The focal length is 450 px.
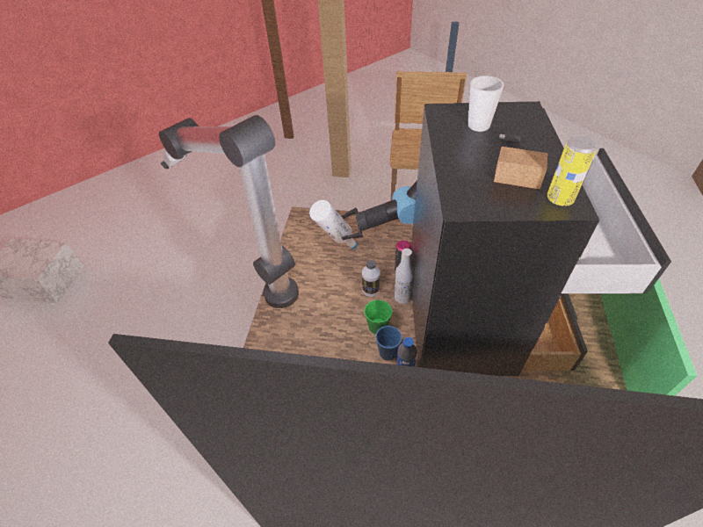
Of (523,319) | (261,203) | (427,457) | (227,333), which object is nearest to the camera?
(427,457)

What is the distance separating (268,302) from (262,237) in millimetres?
311

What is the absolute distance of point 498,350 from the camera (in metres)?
1.255

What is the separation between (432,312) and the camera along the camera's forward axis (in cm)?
112.7

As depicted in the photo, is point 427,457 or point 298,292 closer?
point 427,457

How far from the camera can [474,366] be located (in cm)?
132.8

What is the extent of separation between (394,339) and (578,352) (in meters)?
0.533

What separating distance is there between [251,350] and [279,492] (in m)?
0.857

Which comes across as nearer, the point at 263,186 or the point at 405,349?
the point at 263,186

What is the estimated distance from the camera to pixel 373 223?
1.551 m

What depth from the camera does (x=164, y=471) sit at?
6.768 feet

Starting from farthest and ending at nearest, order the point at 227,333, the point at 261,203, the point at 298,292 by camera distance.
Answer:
the point at 227,333 → the point at 298,292 → the point at 261,203

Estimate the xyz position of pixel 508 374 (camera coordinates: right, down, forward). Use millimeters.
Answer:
(473, 335, 1360)

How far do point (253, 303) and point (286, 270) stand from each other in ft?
4.225

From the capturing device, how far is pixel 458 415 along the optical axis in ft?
2.681

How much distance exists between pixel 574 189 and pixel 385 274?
0.854 m

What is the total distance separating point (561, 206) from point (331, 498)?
1075 millimetres

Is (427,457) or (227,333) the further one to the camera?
(227,333)

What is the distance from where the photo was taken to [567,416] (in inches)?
30.00

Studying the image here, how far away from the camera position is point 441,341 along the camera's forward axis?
1.227m

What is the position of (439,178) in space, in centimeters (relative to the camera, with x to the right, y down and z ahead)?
(19.3, -18.5, 98.6)

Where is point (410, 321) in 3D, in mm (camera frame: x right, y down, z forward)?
(199, 196, 1510)

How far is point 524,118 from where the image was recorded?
1.134m
